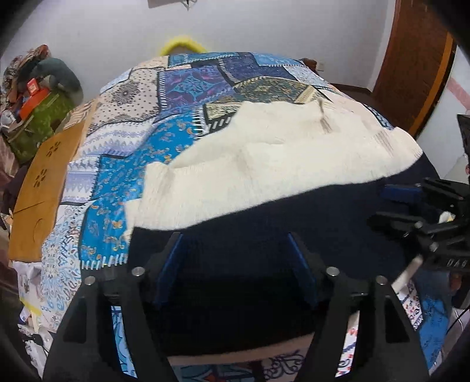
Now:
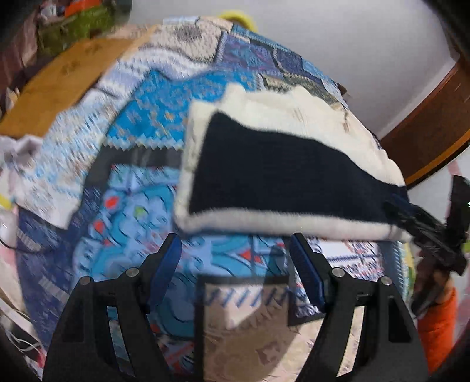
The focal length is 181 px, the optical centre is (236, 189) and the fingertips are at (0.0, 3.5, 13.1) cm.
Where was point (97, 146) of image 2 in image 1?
[78, 271]
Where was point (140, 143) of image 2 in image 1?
[104, 264]
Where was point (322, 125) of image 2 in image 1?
[286, 146]
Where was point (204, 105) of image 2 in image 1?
[131, 210]
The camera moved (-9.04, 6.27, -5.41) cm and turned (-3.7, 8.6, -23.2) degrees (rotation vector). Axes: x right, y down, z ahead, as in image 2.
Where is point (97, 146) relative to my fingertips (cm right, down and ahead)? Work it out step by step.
In image 1: (78, 271)
Lens distortion: too large to triangulate
Depth by eye ≈ 18.4 cm
Right of the camera ≈ -18.5 cm
Down from the camera ≈ -5.7 cm
From the fingertips = (right, down, depth) − fingertips = (-18.5, -5.7, 18.4) − (0.0, 3.5, 13.1) = (-18.5, -9.2, 5.3) cm
Between the fingers? no
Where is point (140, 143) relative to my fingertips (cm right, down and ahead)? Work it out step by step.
In image 1: (104, 264)
Lens distortion: too large to triangulate
Depth by eye ≈ 20.0 cm
Right of the camera ≈ -12.0 cm
Down from the camera ≈ -5.8 cm
From the fingertips = (right, down, depth) − fingertips = (-12.0, -5.8, 20.0) − (0.0, 3.5, 13.1) = (-12.0, -9.3, 6.9) cm
Between the fingers? no
